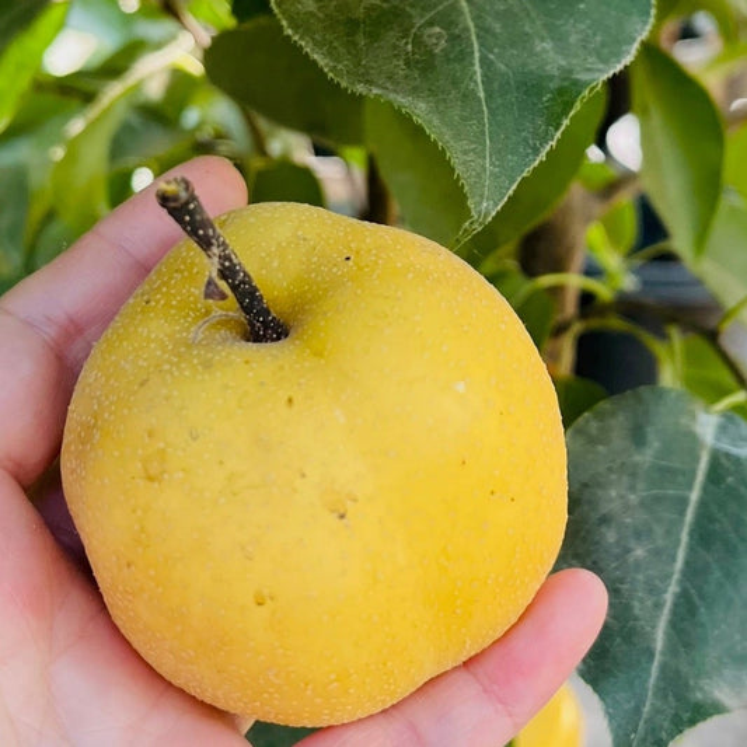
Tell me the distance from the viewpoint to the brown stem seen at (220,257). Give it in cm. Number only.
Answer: 25.0
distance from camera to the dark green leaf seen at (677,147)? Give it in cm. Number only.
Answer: 35.9
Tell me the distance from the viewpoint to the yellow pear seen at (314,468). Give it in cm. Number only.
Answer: 24.7
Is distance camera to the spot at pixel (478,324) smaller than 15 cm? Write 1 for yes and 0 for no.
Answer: 0
